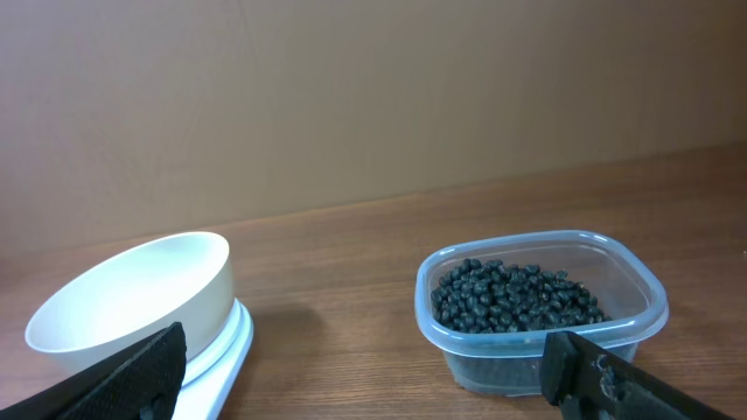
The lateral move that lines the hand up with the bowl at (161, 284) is 22.6 cm left.
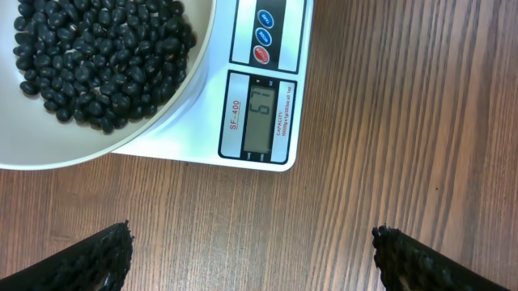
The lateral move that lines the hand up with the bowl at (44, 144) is 12.3 cm left.
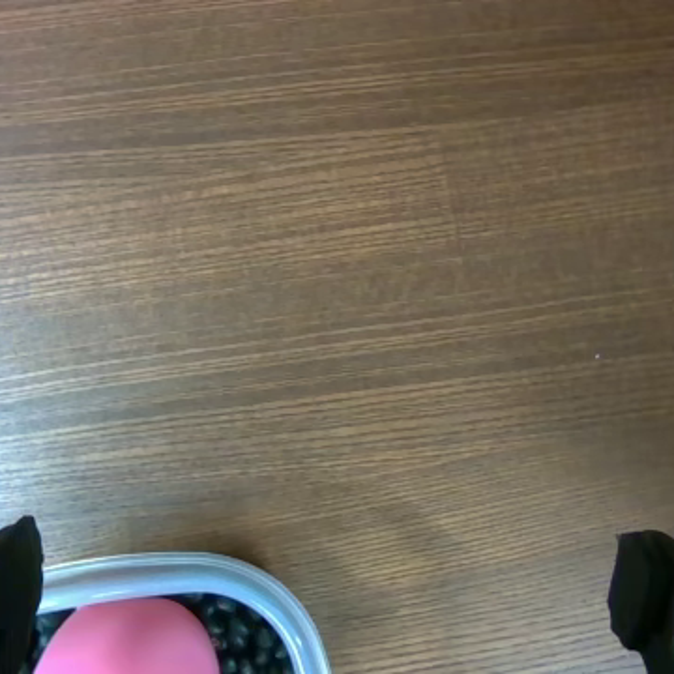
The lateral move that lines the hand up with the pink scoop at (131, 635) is 6.8 cm left.
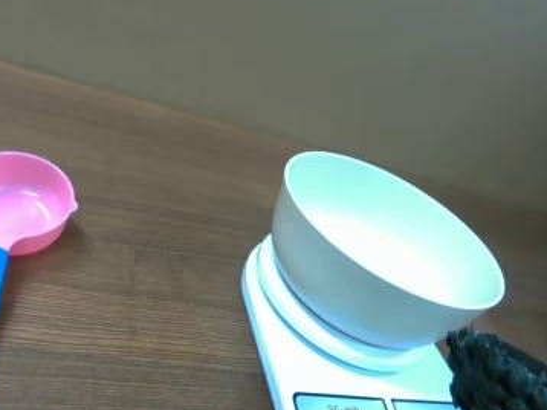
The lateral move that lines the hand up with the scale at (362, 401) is 8.0 cm right.
